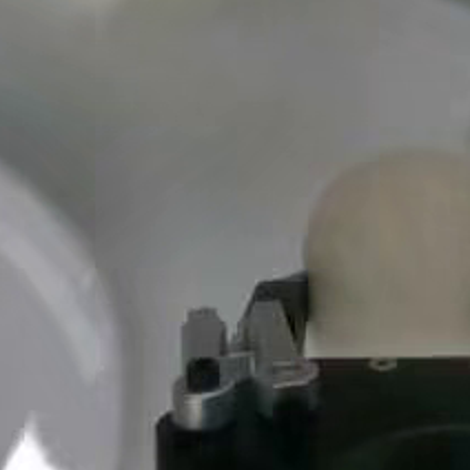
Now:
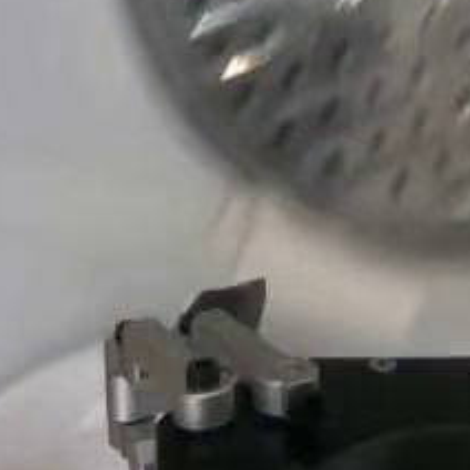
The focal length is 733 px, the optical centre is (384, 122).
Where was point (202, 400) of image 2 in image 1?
on the gripper
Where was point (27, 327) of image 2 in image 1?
out of view
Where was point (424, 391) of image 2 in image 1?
on the gripper
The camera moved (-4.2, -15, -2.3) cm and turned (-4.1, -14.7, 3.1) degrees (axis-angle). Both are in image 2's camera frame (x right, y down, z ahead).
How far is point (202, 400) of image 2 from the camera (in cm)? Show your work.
Match in image 1: it moves with the camera, so can't triangulate
Estimated depth ≈ 14.1 cm
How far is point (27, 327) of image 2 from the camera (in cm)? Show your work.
Match in image 1: out of view, so can't triangulate
Estimated depth ≈ 44.3 cm
